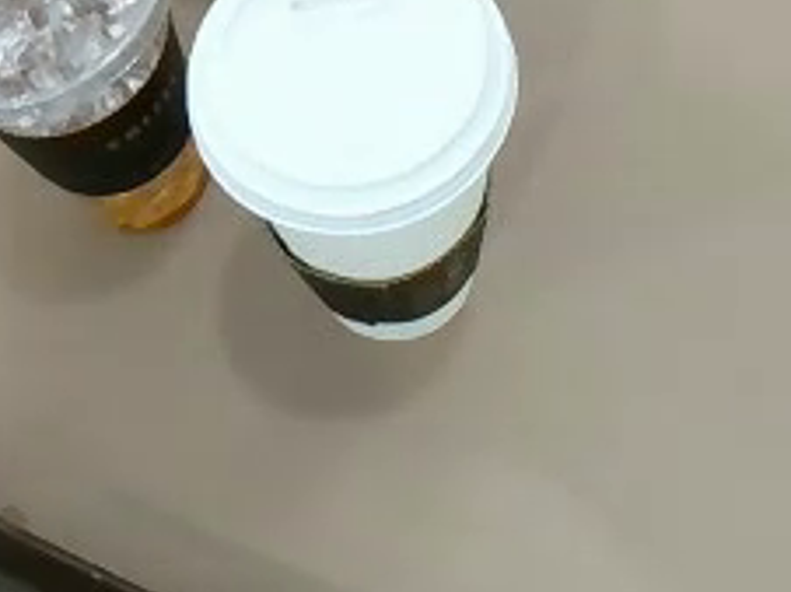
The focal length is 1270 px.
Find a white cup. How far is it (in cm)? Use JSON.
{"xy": [351, 57], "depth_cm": 33.2}
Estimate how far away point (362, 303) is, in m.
0.422
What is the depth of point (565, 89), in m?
0.497
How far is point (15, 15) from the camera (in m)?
0.378
